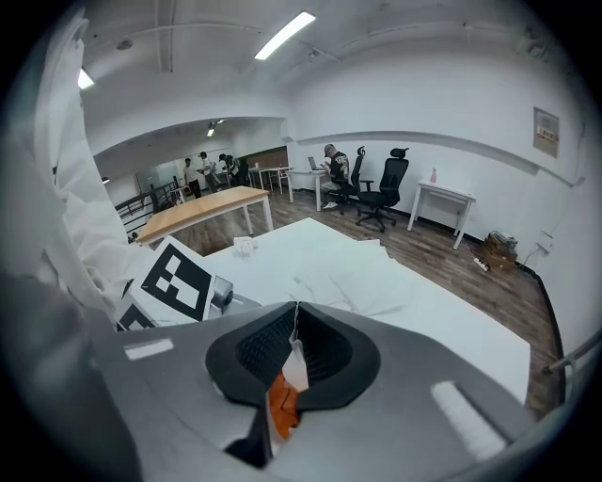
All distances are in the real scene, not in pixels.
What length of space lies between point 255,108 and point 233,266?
336.6 centimetres

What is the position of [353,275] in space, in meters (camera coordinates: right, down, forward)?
(0.121, 0.093, 0.311)

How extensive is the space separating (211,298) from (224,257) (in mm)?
376

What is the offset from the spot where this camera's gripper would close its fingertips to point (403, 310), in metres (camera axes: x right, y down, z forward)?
(0.222, 0.104, 0.130)

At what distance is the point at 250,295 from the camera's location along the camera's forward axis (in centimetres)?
31.8

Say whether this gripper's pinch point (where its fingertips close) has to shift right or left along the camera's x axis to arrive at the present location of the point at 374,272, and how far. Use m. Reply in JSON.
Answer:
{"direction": "right", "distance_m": 0.183}

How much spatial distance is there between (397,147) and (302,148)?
2.105 m

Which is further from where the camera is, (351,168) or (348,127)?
(351,168)

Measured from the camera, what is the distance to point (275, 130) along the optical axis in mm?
3349

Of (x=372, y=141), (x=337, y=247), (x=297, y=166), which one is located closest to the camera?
(x=337, y=247)

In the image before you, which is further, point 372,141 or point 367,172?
point 367,172

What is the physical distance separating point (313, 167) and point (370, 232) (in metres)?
1.597

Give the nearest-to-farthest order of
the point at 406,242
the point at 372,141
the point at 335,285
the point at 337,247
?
the point at 335,285, the point at 337,247, the point at 406,242, the point at 372,141

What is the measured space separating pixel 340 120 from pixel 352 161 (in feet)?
2.534

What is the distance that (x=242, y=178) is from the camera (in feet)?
11.980

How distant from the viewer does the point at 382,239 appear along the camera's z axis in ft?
5.186

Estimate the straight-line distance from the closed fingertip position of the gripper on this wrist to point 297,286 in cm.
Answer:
23.1

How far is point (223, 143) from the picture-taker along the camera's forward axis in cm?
452.7

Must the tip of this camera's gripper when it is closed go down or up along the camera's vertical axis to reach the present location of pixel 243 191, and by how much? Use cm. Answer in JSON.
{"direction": "up", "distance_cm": 50.1}

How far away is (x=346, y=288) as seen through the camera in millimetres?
288

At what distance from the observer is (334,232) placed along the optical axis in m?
0.531

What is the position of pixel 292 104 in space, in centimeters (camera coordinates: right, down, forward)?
(-21.2, -305.3, 256.7)

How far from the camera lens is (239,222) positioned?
229.8 centimetres

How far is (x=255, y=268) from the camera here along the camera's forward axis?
0.395 m

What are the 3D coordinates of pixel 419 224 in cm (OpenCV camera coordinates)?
(178.7, -16.4, 175.1)

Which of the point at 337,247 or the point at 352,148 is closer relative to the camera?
the point at 337,247

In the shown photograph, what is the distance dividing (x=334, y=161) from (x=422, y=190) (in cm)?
139.0
